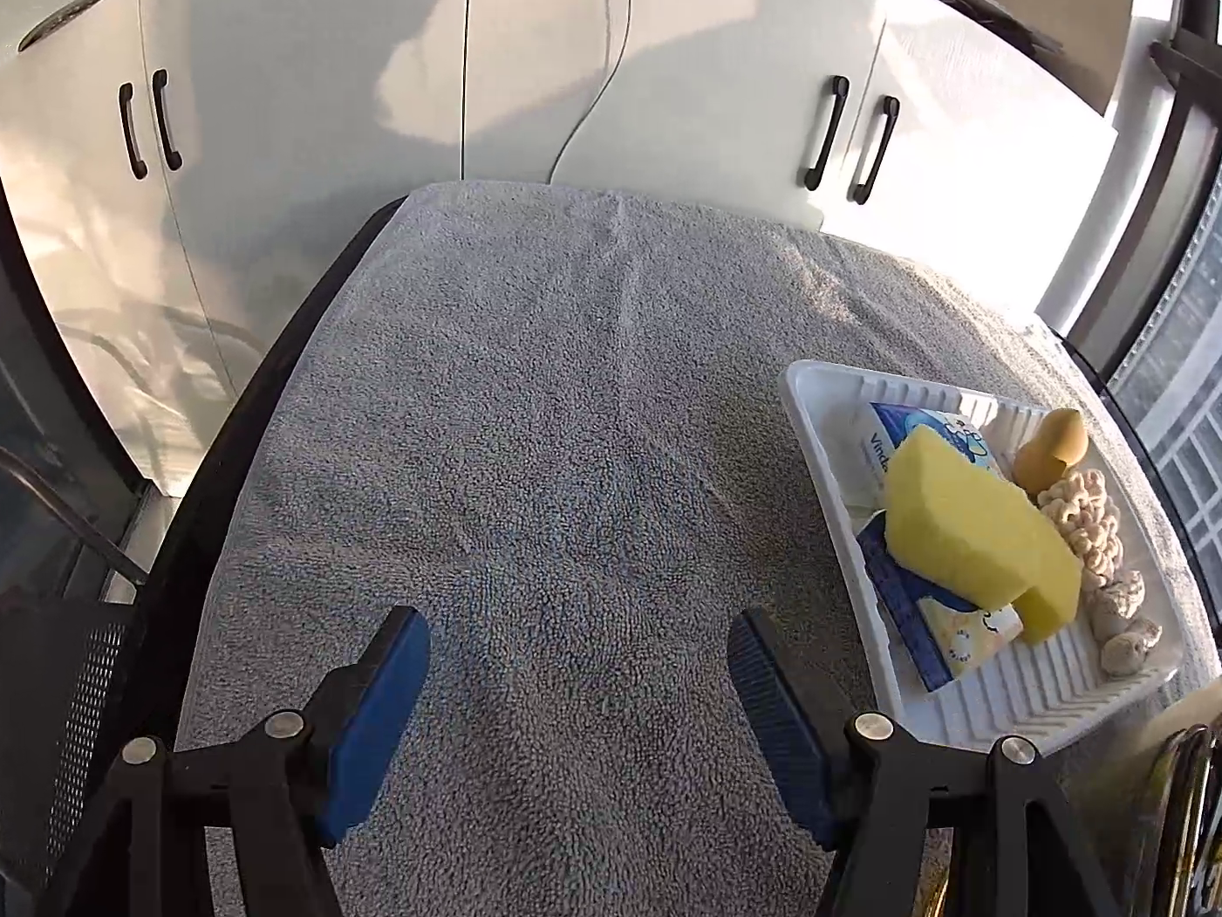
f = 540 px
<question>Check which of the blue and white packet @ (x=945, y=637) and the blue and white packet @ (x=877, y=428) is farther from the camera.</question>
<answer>blue and white packet @ (x=877, y=428)</answer>
